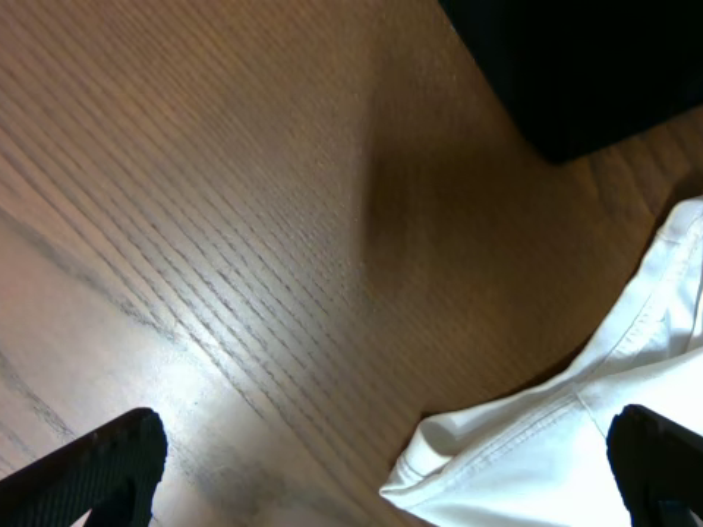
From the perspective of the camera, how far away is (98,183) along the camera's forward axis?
0.209 metres

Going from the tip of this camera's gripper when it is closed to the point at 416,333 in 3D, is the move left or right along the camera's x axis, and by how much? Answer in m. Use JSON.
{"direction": "right", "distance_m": 0.024}

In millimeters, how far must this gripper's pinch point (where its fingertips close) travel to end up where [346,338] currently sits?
123

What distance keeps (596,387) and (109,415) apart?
220 millimetres

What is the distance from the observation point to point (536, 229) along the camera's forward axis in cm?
21.0

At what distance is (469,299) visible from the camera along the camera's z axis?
0.705ft

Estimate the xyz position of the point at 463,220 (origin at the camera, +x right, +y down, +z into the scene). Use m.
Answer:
(0.050, -0.019, 0.210)

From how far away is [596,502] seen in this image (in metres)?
0.218

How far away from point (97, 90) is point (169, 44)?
0.116ft

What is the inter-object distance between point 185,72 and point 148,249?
0.251 ft

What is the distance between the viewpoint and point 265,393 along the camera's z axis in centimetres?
22.2

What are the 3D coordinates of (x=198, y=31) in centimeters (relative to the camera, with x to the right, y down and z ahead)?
(-6.3, -9.5, 20.0)

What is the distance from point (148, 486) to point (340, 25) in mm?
180

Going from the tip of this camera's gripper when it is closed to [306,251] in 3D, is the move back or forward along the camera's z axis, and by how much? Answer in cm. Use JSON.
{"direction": "forward", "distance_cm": 11.8}

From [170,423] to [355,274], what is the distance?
0.110 metres

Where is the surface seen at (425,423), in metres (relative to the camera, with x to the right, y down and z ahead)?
(0.035, 0.075, 0.221)

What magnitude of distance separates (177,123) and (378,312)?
118 mm

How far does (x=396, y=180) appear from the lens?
20.8 centimetres

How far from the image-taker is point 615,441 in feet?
0.294

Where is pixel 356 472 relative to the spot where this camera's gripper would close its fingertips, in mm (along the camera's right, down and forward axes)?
(-4, 66, 133)

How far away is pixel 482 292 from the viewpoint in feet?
0.703

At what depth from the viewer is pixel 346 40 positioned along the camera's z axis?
0.200m
